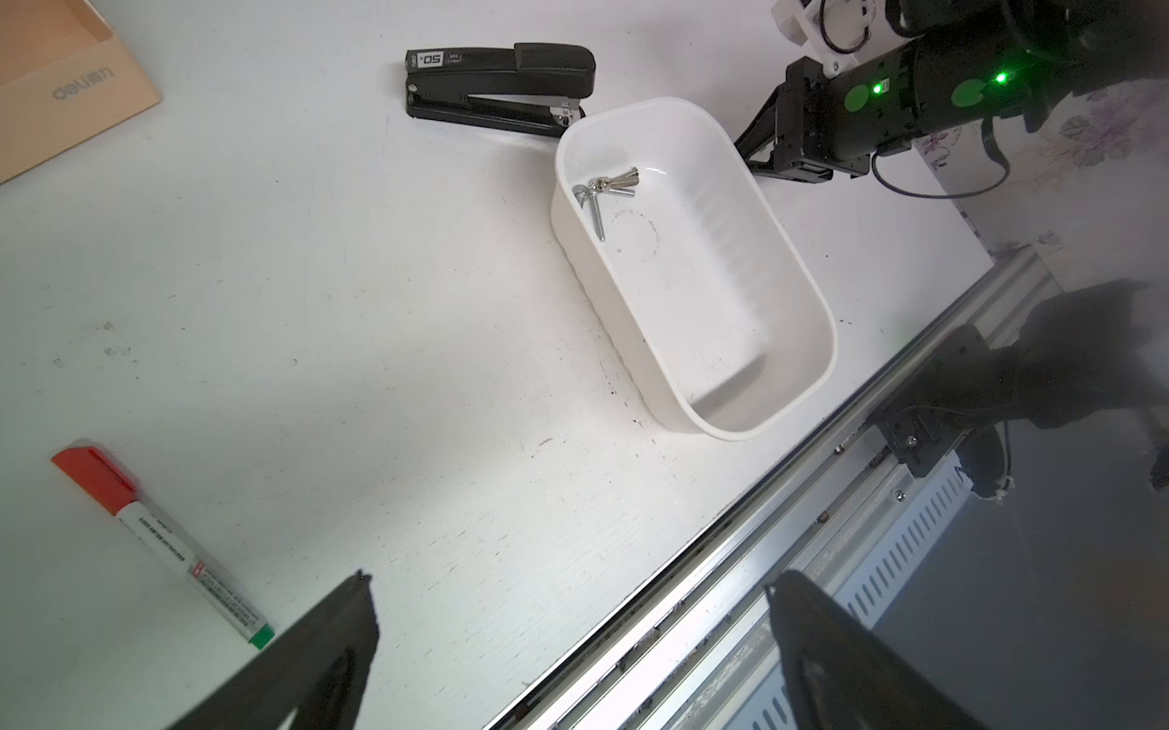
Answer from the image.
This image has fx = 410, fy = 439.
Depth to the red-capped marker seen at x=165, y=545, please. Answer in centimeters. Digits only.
21.9

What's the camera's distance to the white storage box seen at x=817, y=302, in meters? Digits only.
0.326

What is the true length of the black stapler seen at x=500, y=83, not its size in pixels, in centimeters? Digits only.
14.5

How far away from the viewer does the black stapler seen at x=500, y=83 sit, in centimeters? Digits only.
32.1

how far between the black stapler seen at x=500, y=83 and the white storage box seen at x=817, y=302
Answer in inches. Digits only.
11.7

